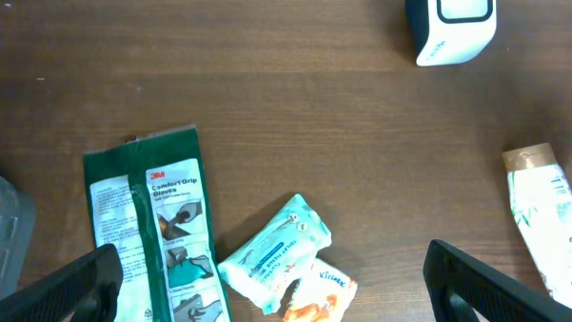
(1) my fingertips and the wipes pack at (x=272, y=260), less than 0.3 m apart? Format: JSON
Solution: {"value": true}
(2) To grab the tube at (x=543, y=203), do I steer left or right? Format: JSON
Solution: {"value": "right"}
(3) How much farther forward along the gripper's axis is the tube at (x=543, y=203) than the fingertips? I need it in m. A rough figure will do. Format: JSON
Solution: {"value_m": 0.22}
